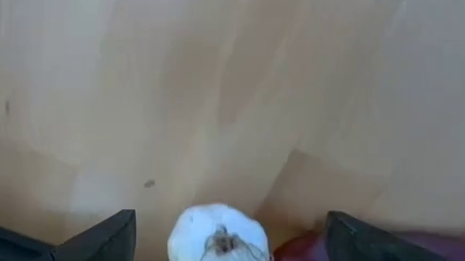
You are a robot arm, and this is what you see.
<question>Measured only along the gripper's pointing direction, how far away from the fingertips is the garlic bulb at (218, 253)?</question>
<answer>3.2 cm forward.</answer>
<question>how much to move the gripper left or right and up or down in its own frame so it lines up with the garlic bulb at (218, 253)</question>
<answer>0.3 cm right, 3.2 cm down.</answer>
